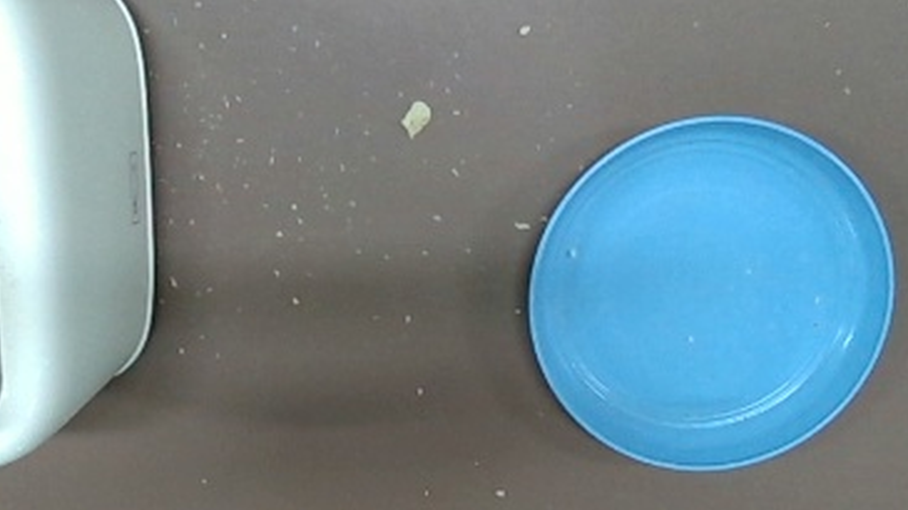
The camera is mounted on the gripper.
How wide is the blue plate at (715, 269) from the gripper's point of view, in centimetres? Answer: about 19.5 centimeters
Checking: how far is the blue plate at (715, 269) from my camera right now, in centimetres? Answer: about 53.7 centimeters
